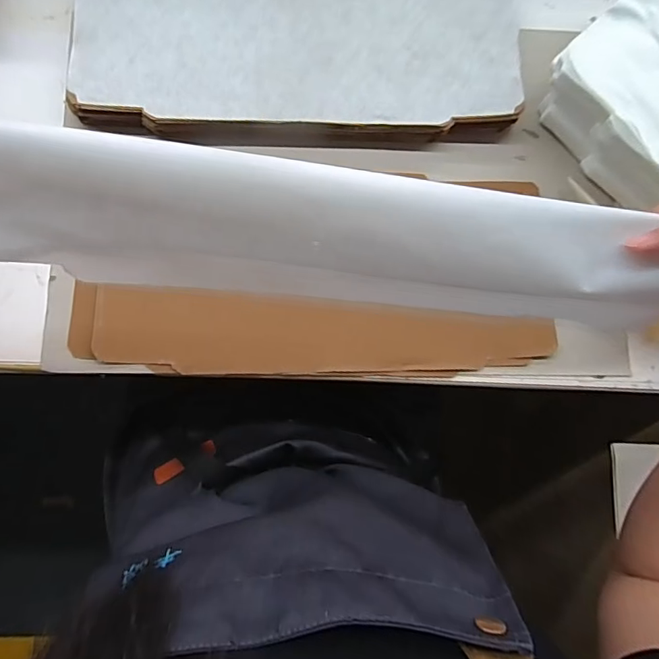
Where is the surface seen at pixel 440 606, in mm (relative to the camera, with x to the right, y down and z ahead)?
(55, 140, 259)

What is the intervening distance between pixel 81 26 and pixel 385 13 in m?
0.29

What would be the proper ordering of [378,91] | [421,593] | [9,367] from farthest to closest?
[378,91]
[9,367]
[421,593]

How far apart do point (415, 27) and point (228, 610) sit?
0.51m

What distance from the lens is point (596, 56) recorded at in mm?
433

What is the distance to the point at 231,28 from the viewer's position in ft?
1.46

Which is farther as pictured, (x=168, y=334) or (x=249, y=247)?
(x=168, y=334)

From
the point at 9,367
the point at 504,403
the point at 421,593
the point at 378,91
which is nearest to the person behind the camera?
the point at 421,593

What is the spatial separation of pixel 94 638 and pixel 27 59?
507mm

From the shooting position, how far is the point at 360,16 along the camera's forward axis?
0.46 meters

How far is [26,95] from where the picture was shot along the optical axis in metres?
0.44

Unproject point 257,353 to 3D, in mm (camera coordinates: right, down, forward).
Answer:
(-68, 20, 441)

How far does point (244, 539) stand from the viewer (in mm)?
303

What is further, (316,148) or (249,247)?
(316,148)

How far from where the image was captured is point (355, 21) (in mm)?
458

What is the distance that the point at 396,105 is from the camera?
45.5 centimetres

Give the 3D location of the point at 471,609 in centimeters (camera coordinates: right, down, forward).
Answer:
(7.2, 14.4, 26.5)

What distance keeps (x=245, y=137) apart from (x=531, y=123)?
11.48 inches

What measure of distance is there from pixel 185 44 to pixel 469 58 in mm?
275

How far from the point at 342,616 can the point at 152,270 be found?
21.0 cm

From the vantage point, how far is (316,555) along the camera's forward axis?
280mm

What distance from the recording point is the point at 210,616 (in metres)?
0.25

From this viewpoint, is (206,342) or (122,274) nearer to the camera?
(122,274)
